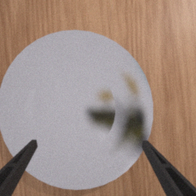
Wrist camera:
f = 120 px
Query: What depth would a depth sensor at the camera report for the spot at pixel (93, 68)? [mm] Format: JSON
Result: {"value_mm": 210}
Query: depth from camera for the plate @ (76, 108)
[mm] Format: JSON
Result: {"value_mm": 215}
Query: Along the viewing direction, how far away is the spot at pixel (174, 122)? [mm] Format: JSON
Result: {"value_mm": 209}
